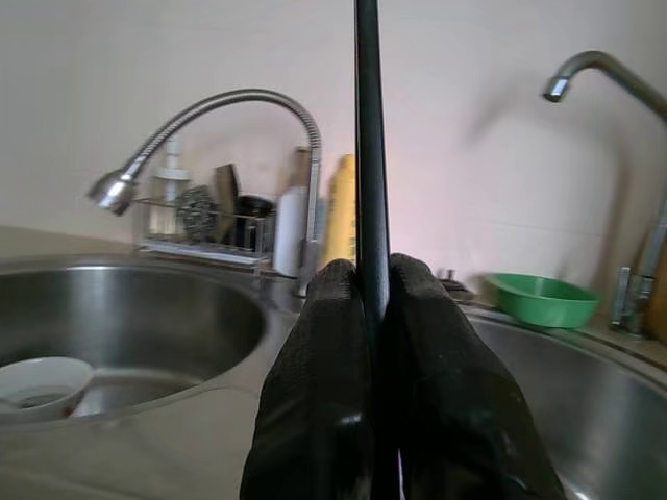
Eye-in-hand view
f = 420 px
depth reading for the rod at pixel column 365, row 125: 3.8 inches
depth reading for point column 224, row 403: 12.0 inches
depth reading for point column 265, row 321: 18.5 inches
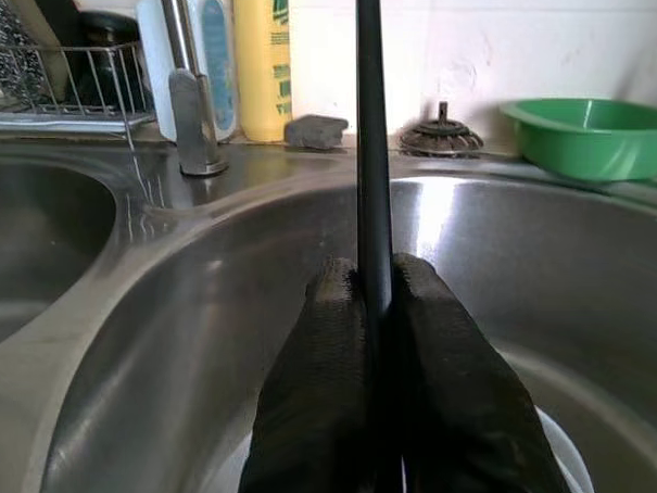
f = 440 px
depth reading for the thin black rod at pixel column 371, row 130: 3.9 inches
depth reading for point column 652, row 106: 14.5 inches
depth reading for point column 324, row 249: 12.8 inches
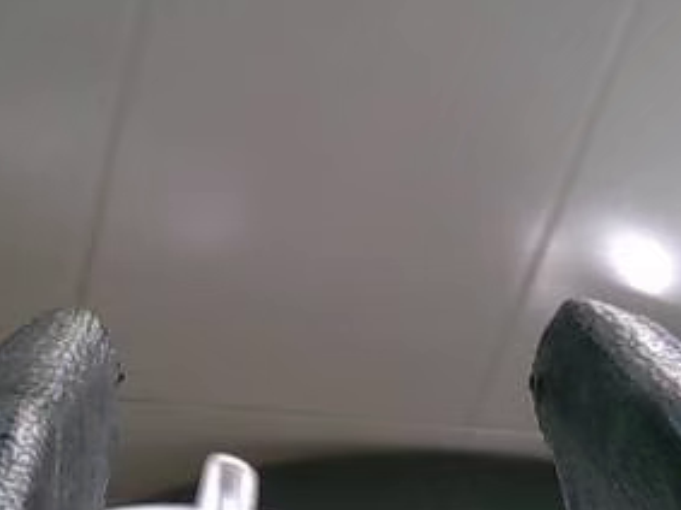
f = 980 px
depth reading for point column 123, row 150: 13.2 inches
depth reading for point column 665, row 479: 3.0 inches
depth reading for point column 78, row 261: 13.7 inches
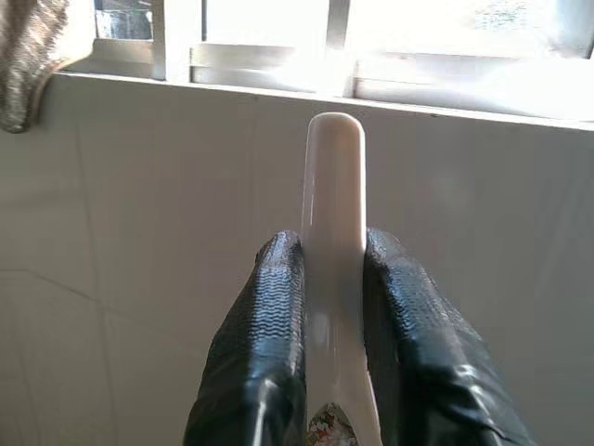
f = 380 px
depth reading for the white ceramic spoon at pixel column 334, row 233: 3.6 inches
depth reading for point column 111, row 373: 16.8 inches
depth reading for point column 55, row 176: 14.6 inches
